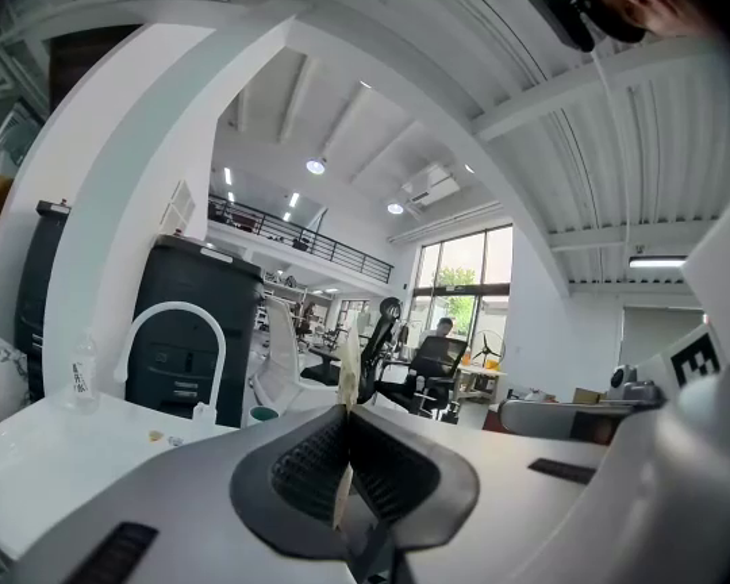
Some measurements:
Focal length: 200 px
pixel 345,138 further than 10 metres from cam
Return a boolean.
Answer: false
Camera-wise, pixel 452,135 or pixel 449,402, which is closer? Reply in plain English.
Answer: Pixel 452,135, by the look of it.
Which is the far one, pixel 249,210 or pixel 329,216? Reply in plain English.
Answer: Pixel 329,216 is the more distant one.
what's the real distance pixel 449,402 to pixel 231,288
Reply in plain English.
Answer: About 1.70 metres.
Tell me how far it is between pixel 329,216 and pixel 345,138. Reply in plain English.
Answer: I'd say 2.36 metres.
